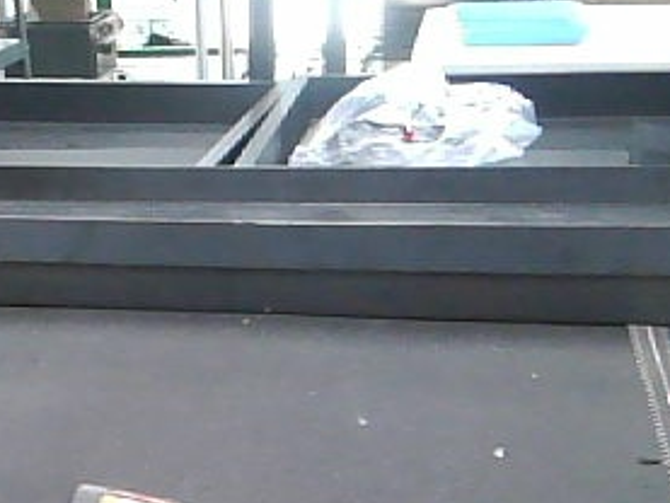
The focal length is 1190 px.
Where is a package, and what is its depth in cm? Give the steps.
Position in the image: (405, 117)
Opposite edges: (327, 114), (533, 114)
Size in the image = 533 - 327 = 206 px
True size ≈ 28.9 cm
Distance from the camera = focal length * true size / size in the image = 1190 * 28.9 / 206 = 166.9 cm
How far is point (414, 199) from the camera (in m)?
1.185
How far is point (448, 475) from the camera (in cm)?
73.0
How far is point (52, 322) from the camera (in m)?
0.990
